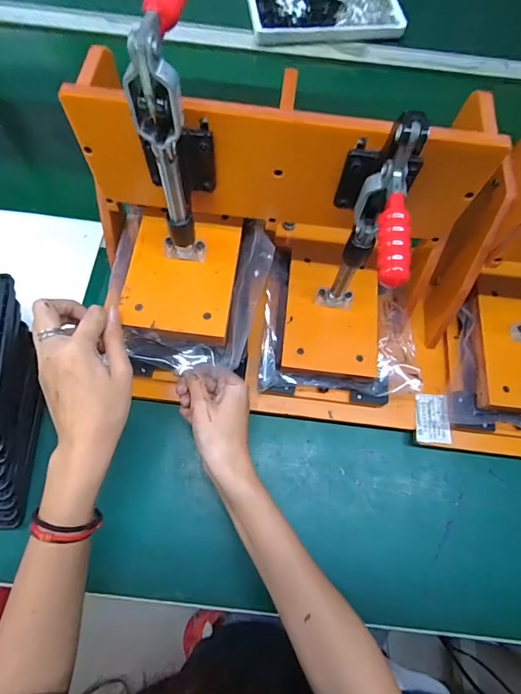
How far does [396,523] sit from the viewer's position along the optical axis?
0.42m

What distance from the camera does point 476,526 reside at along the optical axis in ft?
1.38

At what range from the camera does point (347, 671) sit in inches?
11.80

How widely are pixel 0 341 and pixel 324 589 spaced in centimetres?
37.6

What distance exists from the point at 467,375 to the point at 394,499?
160mm

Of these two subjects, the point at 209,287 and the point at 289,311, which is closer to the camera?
the point at 209,287

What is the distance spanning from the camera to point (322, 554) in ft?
1.34

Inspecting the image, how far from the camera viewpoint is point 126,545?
1.313 feet

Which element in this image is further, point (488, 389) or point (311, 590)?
point (488, 389)

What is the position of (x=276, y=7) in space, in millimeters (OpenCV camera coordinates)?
(29, -609, 701)

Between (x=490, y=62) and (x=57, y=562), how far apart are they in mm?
977

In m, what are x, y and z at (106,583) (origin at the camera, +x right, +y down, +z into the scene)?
(-0.152, 0.234, 0.383)

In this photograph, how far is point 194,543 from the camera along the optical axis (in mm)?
406

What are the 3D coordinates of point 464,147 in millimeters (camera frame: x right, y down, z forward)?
(157, -153, 304)

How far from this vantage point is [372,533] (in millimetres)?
419

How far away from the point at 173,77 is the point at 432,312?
375 mm

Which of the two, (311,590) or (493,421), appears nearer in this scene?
(311,590)

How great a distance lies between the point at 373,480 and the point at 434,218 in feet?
0.92

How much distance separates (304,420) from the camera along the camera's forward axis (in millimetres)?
455

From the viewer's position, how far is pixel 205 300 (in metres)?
0.37

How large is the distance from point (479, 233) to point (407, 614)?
0.38 metres

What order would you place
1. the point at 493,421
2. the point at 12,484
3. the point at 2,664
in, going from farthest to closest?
the point at 493,421 > the point at 12,484 > the point at 2,664

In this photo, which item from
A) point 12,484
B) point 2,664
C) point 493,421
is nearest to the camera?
point 2,664
